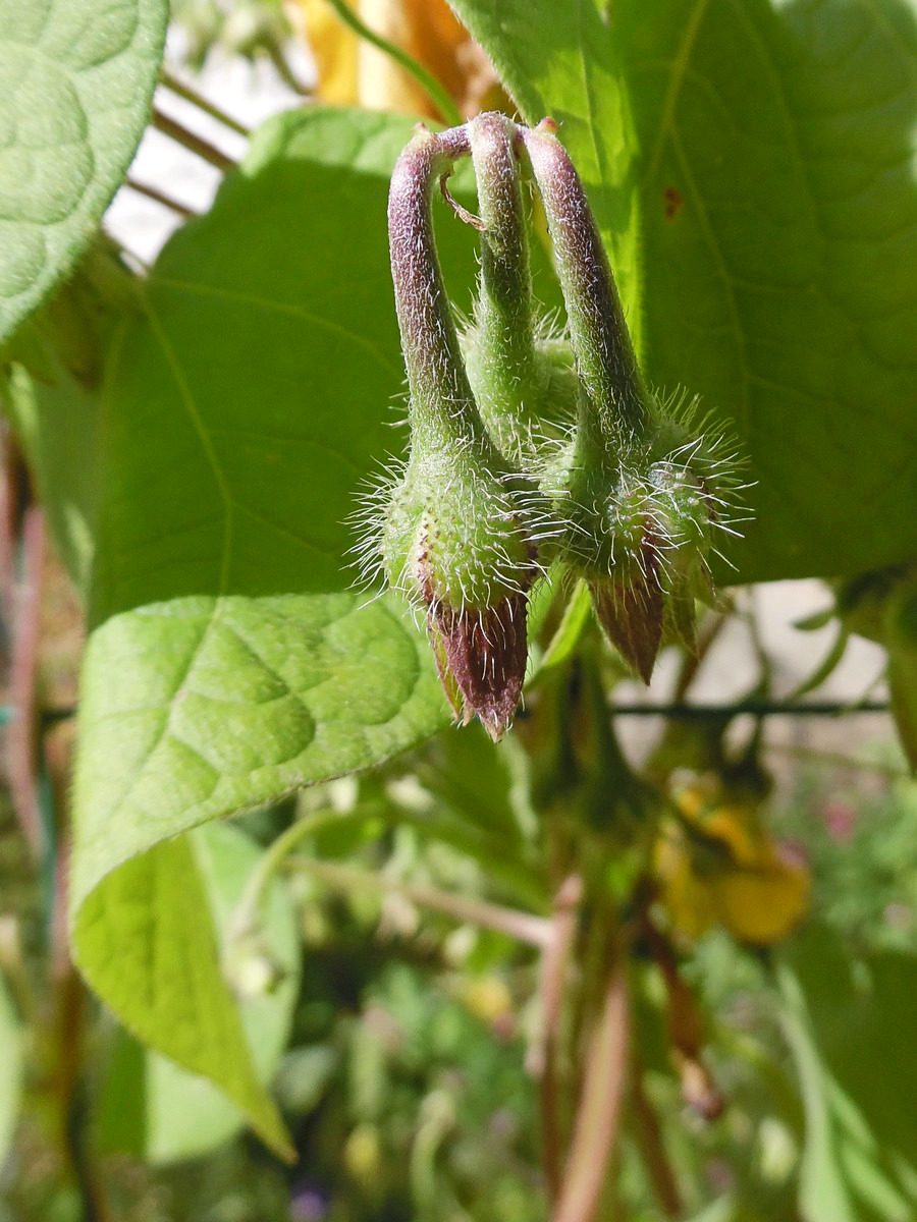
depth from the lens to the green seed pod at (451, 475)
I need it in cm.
Around 10.3 cm.
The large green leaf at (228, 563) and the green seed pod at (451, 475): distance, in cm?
They're about 2.9 cm apart.
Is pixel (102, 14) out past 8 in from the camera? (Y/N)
N
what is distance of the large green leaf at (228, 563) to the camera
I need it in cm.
Its depth is about 12.5 cm.
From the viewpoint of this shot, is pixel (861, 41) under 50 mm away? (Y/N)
N
